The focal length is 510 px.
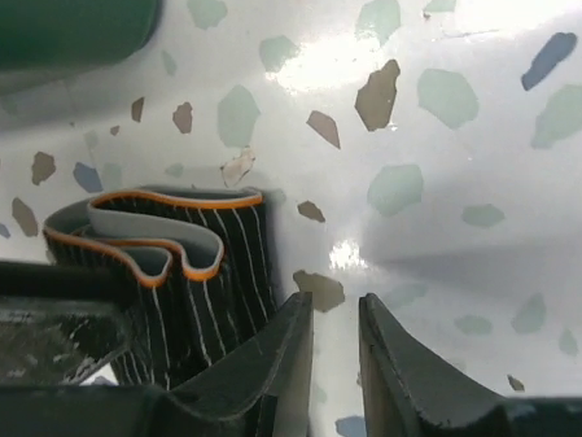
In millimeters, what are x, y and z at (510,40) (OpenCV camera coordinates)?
(56, -46, 127)

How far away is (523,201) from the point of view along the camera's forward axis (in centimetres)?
13.7

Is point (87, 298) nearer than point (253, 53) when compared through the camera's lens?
Yes

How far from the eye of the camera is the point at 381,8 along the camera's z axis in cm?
14.1

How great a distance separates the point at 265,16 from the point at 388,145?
2.14 inches

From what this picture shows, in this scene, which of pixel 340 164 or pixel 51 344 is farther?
pixel 340 164

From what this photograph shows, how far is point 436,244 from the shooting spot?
15.2cm

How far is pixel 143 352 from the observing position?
0.504 ft

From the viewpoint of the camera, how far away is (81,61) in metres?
0.160

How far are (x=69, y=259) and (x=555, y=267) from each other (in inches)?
5.95

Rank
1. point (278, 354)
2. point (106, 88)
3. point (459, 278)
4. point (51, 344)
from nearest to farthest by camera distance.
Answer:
point (278, 354) → point (51, 344) → point (459, 278) → point (106, 88)

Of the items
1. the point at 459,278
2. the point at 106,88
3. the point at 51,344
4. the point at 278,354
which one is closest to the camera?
the point at 278,354

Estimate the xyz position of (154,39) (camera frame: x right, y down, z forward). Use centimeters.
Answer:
(-4.6, -6.0, 18.0)

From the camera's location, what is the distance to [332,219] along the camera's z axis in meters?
0.167

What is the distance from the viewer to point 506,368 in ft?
0.500

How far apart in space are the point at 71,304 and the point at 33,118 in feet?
0.385

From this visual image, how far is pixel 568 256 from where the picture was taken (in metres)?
0.134

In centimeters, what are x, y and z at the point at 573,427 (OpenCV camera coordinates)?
(1.8, 1.3, 3.0)

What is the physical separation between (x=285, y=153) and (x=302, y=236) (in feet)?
0.093

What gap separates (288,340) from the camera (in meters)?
0.105

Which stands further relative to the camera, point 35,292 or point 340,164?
point 340,164

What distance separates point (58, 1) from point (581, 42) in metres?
0.131

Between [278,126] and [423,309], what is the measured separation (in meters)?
0.075
